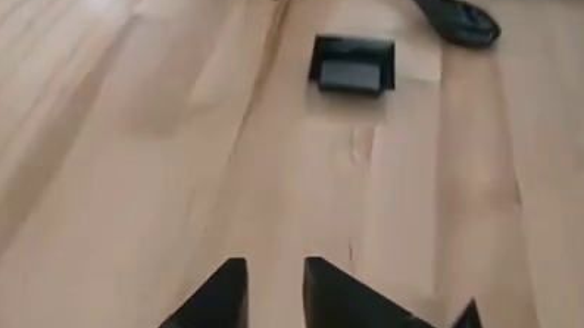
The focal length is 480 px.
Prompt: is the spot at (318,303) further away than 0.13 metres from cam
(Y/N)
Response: N.

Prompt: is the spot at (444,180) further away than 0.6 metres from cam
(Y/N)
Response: N.

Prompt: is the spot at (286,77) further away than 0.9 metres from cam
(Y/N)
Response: N.

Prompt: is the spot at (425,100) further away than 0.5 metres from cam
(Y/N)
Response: N.

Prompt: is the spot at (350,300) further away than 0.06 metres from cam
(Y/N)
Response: Y.

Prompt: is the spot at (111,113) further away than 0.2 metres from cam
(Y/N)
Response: Y.

